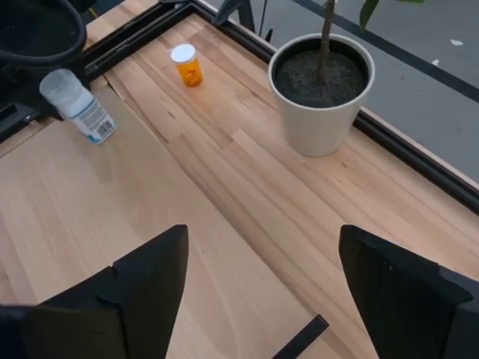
Relative to the white bottle at (x=63, y=90), where is the orange bottle at (x=183, y=54) along the camera's left/right, up/down and forward/back axes? Answer in millimetres. Count right and up and forward as positive.
Answer:
(+86, +130, +237)
At a 58 millimetres opening, is the white bottle at (x=63, y=90) narrow enough for the gripper fingers? Return a boolean.
Answer:
true
